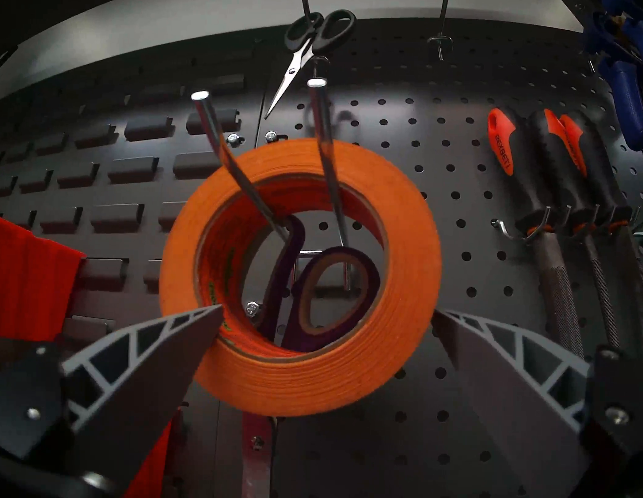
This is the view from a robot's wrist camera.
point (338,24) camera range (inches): 8.8
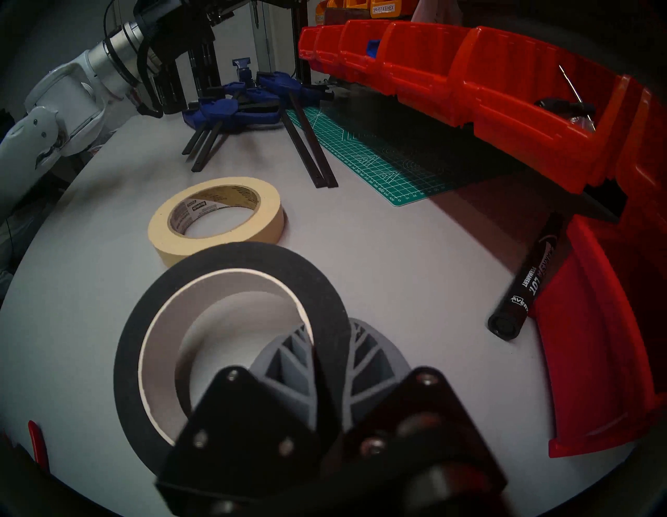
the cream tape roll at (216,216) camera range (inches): 9.7
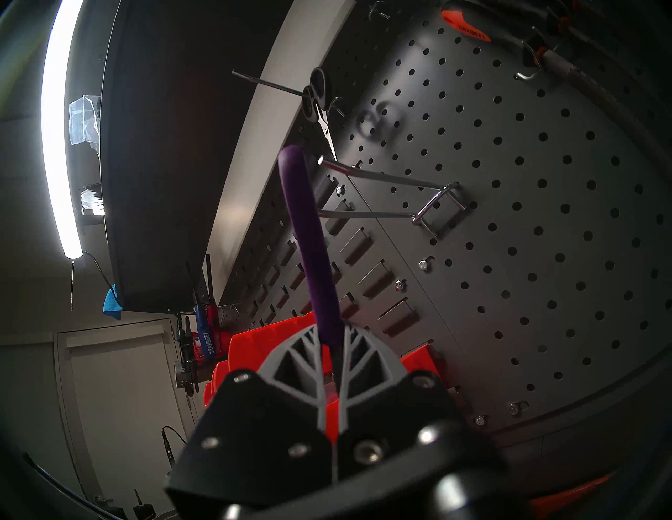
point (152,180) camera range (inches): 22.3
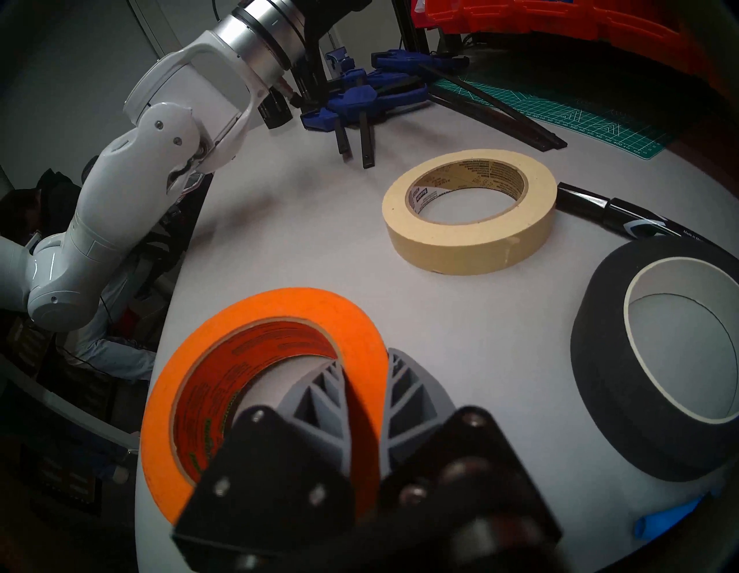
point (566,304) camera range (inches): 5.3
